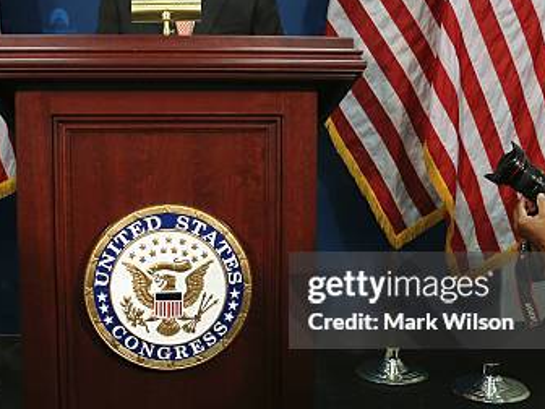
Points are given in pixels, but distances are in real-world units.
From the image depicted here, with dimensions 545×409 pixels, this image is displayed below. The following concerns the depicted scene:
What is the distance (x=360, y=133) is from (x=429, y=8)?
1.83 ft

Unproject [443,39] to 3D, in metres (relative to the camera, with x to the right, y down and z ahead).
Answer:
(0.64, -0.62, 3.25)

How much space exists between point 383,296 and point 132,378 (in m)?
2.67

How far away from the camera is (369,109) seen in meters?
3.35

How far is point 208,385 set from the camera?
128 centimetres

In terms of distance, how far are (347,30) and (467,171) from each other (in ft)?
2.37

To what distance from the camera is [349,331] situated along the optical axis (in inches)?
147

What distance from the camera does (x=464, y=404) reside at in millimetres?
3103

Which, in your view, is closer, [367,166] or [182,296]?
[182,296]

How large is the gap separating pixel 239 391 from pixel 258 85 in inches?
18.1

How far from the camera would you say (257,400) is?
130 cm

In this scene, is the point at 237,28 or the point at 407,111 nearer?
the point at 237,28

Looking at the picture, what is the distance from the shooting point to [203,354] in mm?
1253

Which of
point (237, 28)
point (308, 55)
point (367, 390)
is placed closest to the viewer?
point (308, 55)

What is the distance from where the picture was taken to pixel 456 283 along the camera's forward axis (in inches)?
139

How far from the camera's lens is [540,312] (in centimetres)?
367

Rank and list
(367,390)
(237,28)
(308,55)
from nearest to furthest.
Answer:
(308,55), (237,28), (367,390)

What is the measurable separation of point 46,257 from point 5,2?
8.26 feet

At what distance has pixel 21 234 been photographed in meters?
1.20

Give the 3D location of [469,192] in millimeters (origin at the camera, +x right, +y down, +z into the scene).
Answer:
(729, -46, 3231)

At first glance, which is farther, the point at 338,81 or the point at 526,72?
the point at 526,72

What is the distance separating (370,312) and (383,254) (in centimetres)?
30

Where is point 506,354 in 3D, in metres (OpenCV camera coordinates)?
(0.98, 0.63, 3.69)
